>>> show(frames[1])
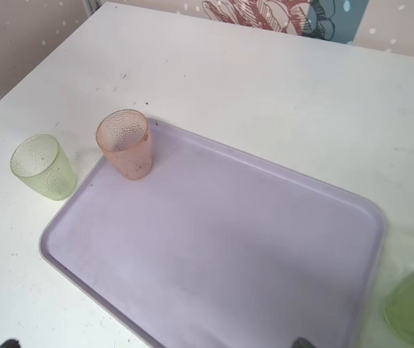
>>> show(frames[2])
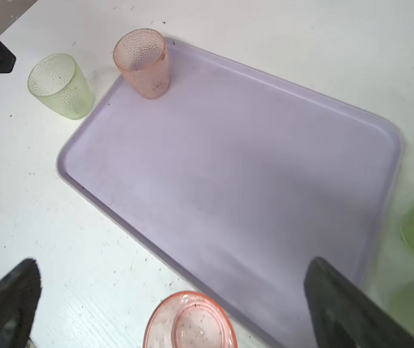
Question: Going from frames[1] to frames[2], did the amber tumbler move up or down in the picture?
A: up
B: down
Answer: A

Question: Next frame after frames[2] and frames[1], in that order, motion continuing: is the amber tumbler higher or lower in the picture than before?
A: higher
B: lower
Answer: B

